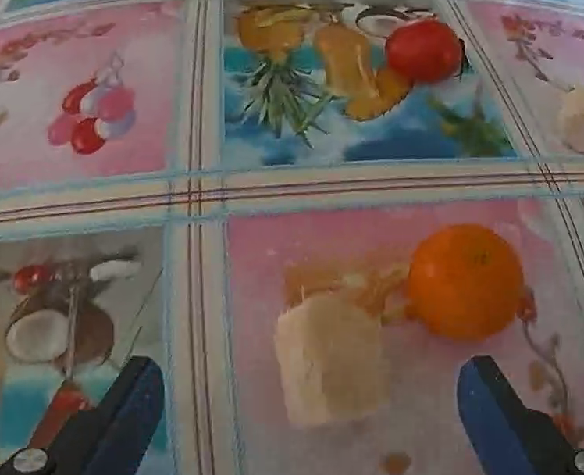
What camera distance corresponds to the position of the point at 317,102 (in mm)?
194

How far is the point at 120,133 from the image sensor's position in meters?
0.182

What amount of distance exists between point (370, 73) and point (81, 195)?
0.439 feet

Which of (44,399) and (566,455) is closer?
(566,455)

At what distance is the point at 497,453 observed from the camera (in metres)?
0.083

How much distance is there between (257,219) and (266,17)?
0.403 feet

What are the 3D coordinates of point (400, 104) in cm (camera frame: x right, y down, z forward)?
(4.6, -5.7, 19.6)

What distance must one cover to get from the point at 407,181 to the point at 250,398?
97 mm

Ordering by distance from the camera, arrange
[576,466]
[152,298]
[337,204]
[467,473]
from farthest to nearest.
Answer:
[337,204] > [152,298] > [467,473] > [576,466]

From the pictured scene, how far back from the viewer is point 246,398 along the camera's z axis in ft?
0.435

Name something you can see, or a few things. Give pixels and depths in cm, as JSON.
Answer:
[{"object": "counter", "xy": [191, 183], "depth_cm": 17.0}, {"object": "shiny red tomato", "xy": [423, 50], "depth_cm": 18.8}]

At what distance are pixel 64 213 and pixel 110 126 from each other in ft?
0.142

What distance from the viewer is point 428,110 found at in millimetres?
195

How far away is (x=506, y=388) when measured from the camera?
0.304ft

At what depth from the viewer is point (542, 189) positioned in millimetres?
177

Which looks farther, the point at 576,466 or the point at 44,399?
the point at 44,399

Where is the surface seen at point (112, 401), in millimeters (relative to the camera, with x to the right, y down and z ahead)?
(-37, 34, 91)

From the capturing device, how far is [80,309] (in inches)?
5.67
